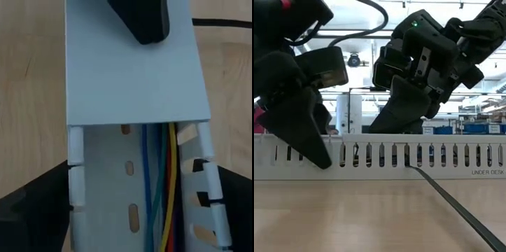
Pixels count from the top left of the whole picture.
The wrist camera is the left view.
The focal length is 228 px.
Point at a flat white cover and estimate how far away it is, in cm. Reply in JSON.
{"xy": [130, 78], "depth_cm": 8.7}
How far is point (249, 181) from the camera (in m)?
0.080
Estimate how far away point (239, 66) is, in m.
0.151
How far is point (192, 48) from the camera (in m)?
0.094
